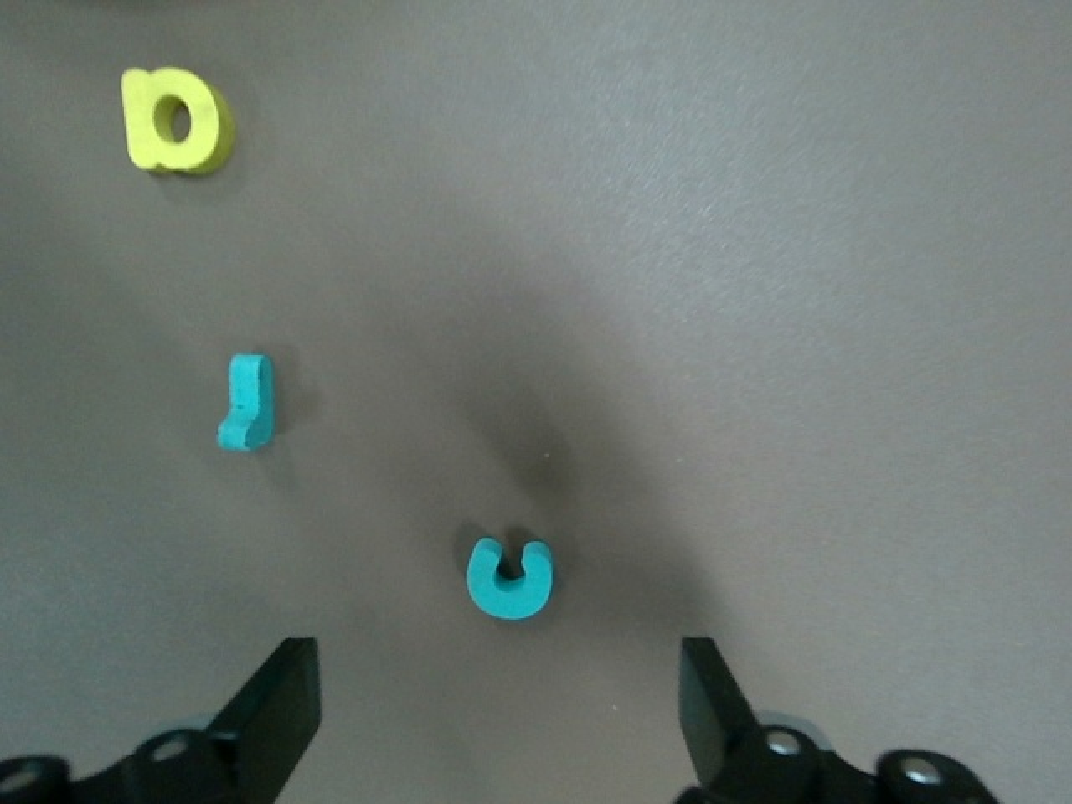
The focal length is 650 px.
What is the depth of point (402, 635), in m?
0.199
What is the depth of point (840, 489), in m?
0.182
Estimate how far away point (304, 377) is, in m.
0.185
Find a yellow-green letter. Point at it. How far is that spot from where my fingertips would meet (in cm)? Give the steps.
Where the fingertips would meet: pixel (500, 654), depth ≈ 16.4 cm
Yellow-green letter: pixel (154, 96), depth ≈ 16.6 cm
Forward = object depth − fingertip depth = 16.6 − 16.4 = 0.2 cm
Right of the fingertips ≈ -8.9 cm
Down from the fingertips ≈ -14.3 cm
Distance = √(forward² + right² + down²) = √(0.2² + (-8.9)² + (-14.3)²) = 16.8 cm
